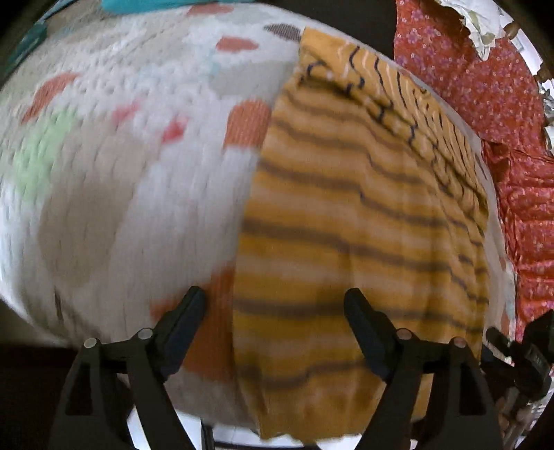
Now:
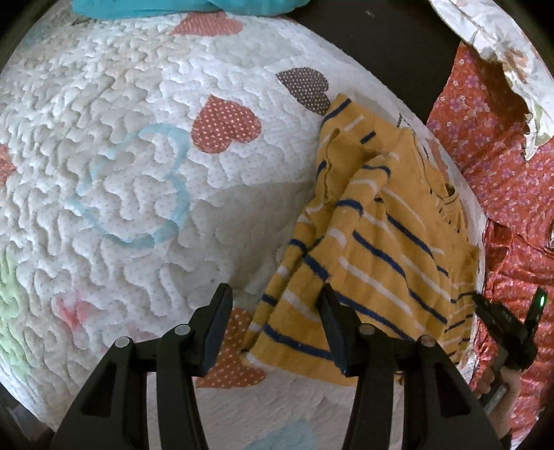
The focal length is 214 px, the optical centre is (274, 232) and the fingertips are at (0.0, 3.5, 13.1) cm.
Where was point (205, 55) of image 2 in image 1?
[214, 21]
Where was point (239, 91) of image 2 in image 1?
[241, 34]
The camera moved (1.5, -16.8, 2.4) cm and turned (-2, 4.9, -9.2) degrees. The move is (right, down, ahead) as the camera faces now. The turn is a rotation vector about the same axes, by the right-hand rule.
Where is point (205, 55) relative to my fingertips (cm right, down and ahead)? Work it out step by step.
Match in image 1: (214, 21)
Lens distortion: too large to triangulate
Estimated depth: about 15.9 cm
Right of the camera: about -7.4 cm
Down from the camera: about -18.9 cm
From the fingertips = (right, down, depth) - fingertips = (-7.4, -18.9, 15.9) - (0.0, 3.5, 13.1) = (-7.4, -22.4, 2.8) cm
Between the fingers? no
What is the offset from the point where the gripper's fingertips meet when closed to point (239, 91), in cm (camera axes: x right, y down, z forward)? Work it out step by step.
Match in image 1: (241, 34)
Lens distortion: too large to triangulate
Estimated depth: about 16.9 cm
Right of the camera: about -3.3 cm
Down from the camera: about -13.4 cm
From the fingertips = (right, down, depth) - fingertips = (-3.3, -13.4, 16.9) - (0.0, 3.5, 13.1) = (-3.3, -16.9, 3.8) cm
Between the fingers? no
